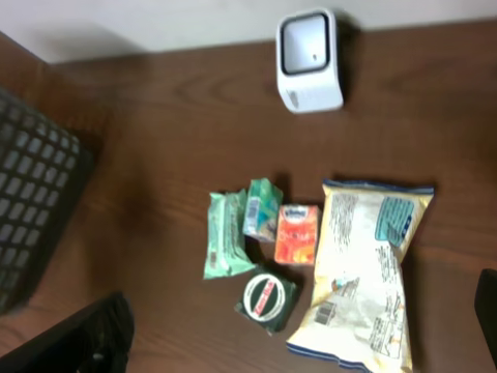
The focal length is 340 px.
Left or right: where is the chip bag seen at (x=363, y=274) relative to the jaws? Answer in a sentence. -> The side of the gripper that the chip bag seen at (x=363, y=274) is on is the right.
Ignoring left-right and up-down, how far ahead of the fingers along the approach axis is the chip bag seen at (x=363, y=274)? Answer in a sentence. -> Projected onto the approach axis, the distance from the fingertips to the chip bag seen at (x=363, y=274) comes to 22cm.
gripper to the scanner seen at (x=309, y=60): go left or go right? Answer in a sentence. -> In the photo, the scanner seen at (x=309, y=60) is found to the right of the gripper.
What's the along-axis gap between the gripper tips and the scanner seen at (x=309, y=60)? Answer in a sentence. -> The fingertips would draw even with the scanner seen at (x=309, y=60) after a forward move of 42cm.
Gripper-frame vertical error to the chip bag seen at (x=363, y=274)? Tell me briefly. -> Go 17cm down.
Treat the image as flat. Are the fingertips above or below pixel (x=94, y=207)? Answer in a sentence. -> The fingertips appear below pixel (x=94, y=207) in the image.
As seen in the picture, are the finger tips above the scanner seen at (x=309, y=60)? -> No.
